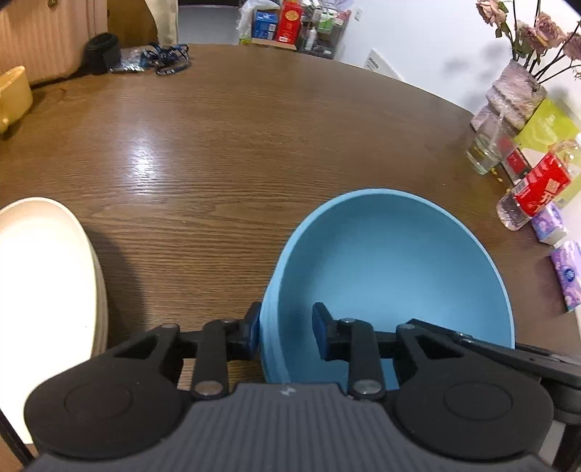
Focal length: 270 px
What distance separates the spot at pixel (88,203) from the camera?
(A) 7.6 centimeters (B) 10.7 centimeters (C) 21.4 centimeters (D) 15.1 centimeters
C
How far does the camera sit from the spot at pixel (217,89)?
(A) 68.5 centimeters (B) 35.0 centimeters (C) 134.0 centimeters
B
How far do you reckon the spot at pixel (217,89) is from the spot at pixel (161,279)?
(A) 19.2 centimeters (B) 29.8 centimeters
B
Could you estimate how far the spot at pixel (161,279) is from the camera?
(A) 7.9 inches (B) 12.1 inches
A
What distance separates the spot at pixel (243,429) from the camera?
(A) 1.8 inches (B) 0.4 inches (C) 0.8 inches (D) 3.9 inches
A
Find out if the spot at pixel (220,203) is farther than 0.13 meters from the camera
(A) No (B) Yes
B
